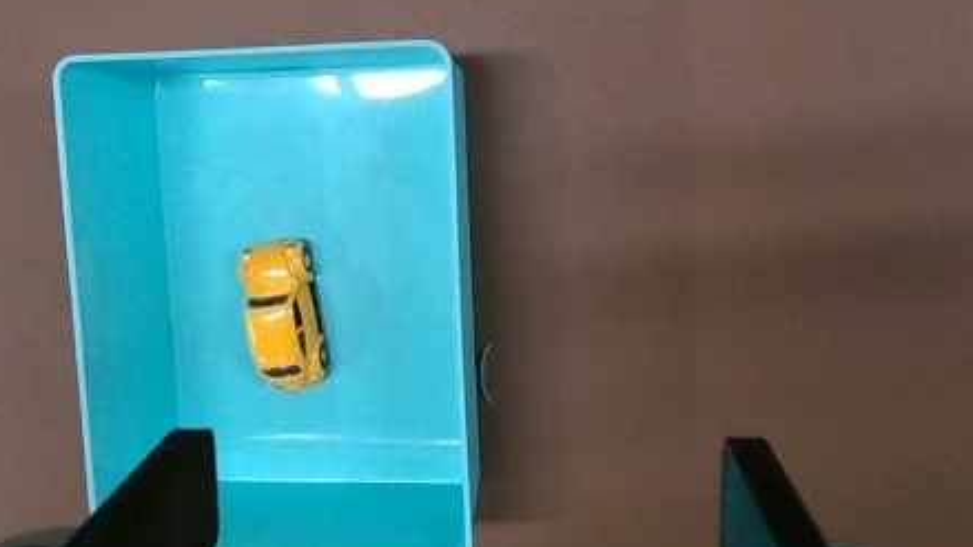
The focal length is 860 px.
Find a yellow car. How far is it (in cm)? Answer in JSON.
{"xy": [275, 269], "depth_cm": 58.5}
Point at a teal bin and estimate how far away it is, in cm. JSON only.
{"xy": [200, 153], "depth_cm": 61.1}
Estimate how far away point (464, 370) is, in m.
0.513
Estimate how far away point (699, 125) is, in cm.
57.6
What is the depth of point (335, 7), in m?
0.590
